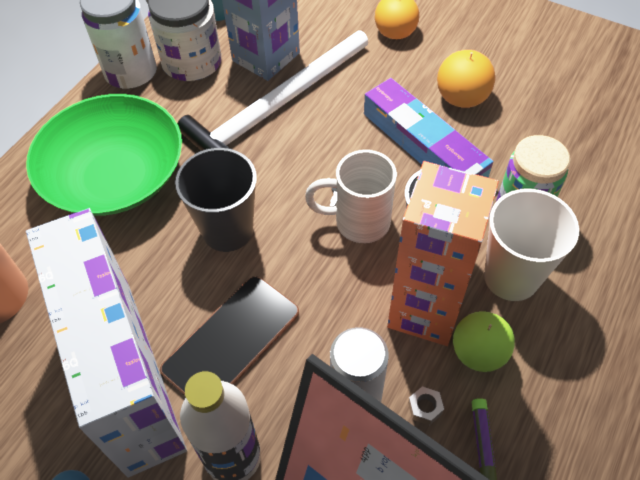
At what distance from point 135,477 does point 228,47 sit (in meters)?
0.63

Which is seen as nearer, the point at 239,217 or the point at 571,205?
the point at 239,217

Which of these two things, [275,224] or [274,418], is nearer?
[274,418]

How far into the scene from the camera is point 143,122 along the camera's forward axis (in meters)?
0.93

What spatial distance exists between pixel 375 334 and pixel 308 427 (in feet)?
0.35

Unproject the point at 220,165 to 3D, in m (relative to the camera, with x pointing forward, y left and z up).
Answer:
(0.819, 0.117, 0.087)

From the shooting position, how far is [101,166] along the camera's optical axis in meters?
0.92

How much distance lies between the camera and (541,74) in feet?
3.29

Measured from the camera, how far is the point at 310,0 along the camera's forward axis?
3.600 feet

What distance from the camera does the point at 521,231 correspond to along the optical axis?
2.629ft

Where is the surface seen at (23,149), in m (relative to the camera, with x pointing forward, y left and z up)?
(0.942, 0.399, 0.122)

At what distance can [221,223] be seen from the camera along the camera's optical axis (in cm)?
78.0

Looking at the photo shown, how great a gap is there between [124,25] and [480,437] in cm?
66.5

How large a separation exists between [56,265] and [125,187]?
262 millimetres

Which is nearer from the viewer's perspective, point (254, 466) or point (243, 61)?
point (254, 466)

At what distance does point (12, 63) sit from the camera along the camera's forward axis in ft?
7.15

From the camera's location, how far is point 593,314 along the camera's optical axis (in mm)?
794
